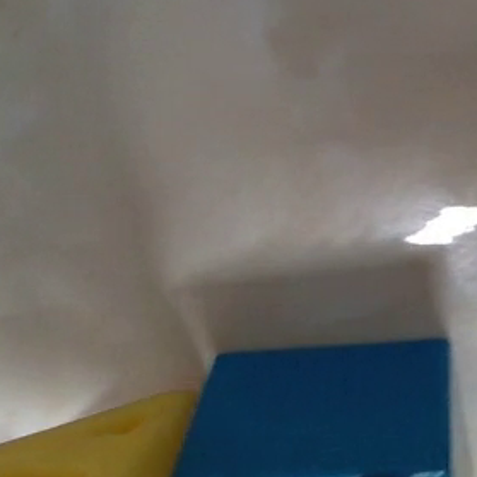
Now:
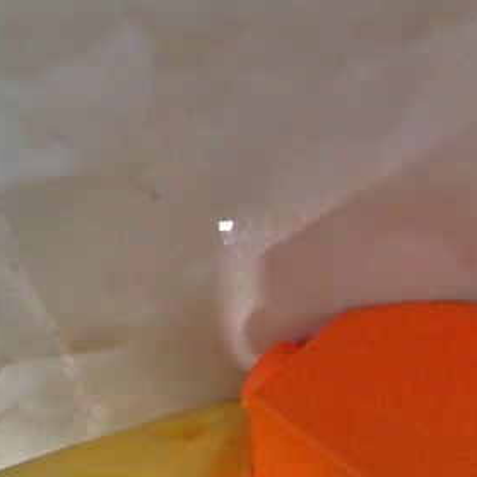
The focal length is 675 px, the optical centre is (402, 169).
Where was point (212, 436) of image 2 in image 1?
on the gripper
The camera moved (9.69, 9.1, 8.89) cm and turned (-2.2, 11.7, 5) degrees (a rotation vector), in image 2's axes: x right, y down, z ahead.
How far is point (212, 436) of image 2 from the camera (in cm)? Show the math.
In image 1: it moves with the camera, so can't triangulate
Estimated depth ≈ 7.7 cm
